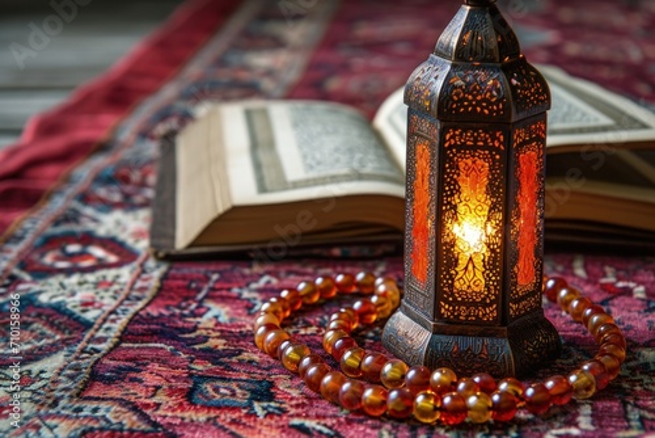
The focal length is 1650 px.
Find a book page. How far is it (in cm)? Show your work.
Location: (304, 152)
Edges: (223, 142), (398, 165)
Apparent size = sqrt((398 - 223)^2 + (165 - 142)^2) = 177 px
Physical size ≈ 9.5 cm
Distance from the camera = focal length * physical size / apparent size = 1650 * 9.5 / 177 = 88.6 cm
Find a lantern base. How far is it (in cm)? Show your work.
Location: (473, 344)
Edges: (383, 338), (561, 349)
Apparent size = sqrt((561 - 383)^2 + (349 - 338)^2) = 178 px
Physical size ≈ 7.4 cm
Distance from the camera = focal length * physical size / apparent size = 1650 * 7.4 / 178 = 68.6 cm
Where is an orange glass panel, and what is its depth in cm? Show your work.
Location: (421, 214)
Edges: (421, 282), (423, 143)
Apparent size = sqrt((423 - 421)^2 + (282 - 143)^2) = 139 px
Physical size ≈ 5.8 cm
Distance from the camera = focal length * physical size / apparent size = 1650 * 5.8 / 139 = 68.8 cm
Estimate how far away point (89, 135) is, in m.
1.081
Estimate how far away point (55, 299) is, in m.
0.788
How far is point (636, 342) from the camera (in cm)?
72.3
